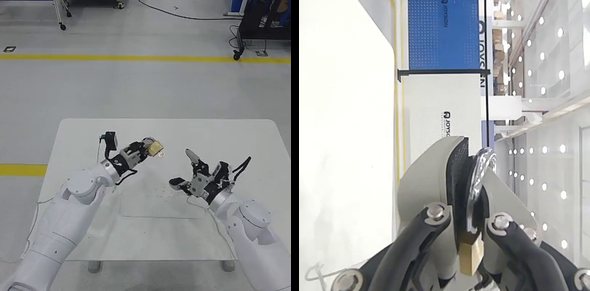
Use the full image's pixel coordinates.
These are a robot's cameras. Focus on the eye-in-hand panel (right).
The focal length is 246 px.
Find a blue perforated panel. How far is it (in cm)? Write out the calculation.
Position in the image: (442, 19)
Edge pixels: (407, 13), (478, 12)
Apparent size = sqrt((478 - 407)**2 + (13 - 12)**2) = 71 px
Actual size ~ 77.0 cm
Distance = focal length * actual size / apparent size = 246 * 77.0 / 71 = 266.8 cm
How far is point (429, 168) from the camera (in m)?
0.11
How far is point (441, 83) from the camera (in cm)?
273.3
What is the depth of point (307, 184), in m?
0.30
